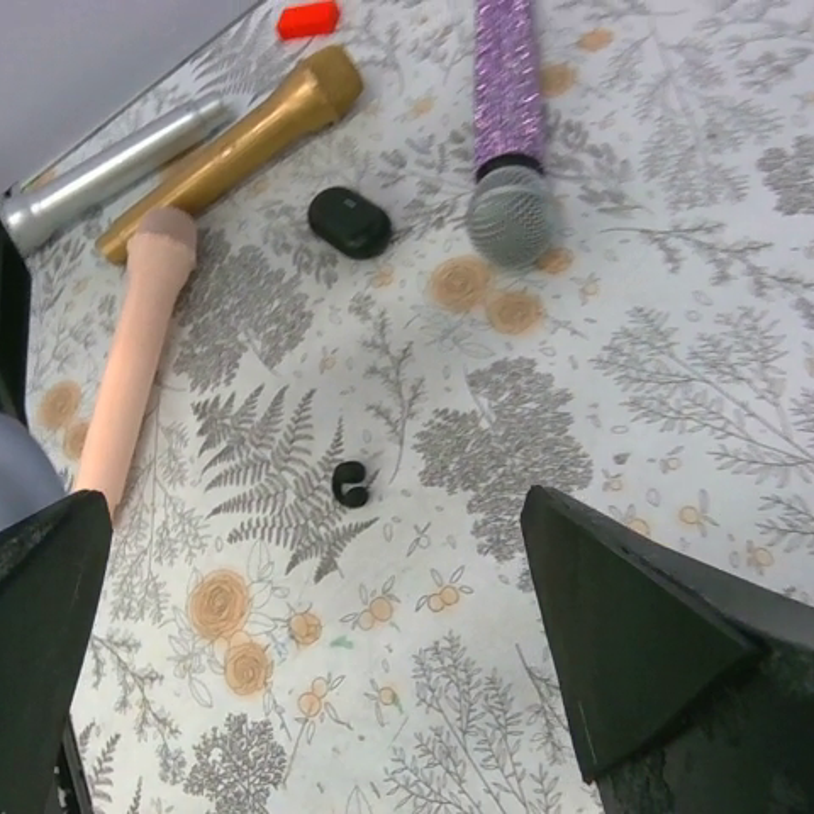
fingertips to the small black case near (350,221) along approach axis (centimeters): 32
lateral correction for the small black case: right
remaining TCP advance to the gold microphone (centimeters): 42
